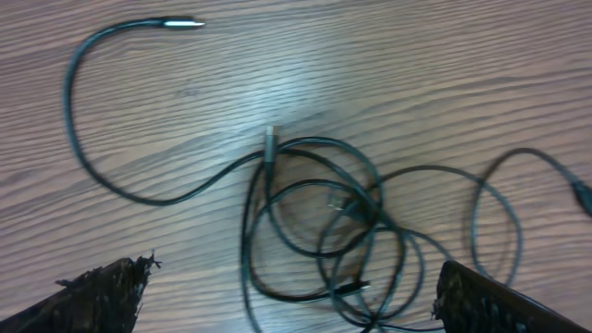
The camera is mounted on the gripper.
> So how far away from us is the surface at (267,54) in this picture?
0.255 m.
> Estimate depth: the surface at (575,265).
0.282 m.
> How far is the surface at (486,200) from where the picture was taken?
0.273 m.
